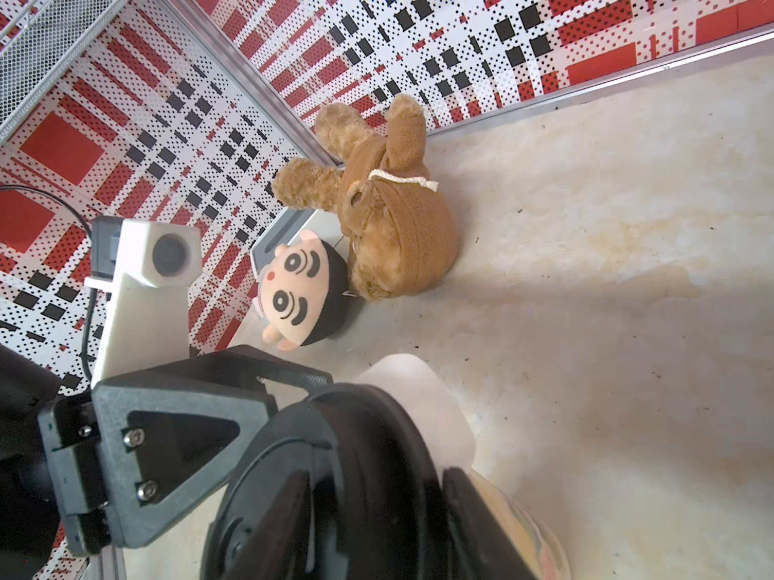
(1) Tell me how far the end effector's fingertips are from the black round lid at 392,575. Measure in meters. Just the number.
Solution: 0.017
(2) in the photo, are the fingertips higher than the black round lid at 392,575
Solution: yes
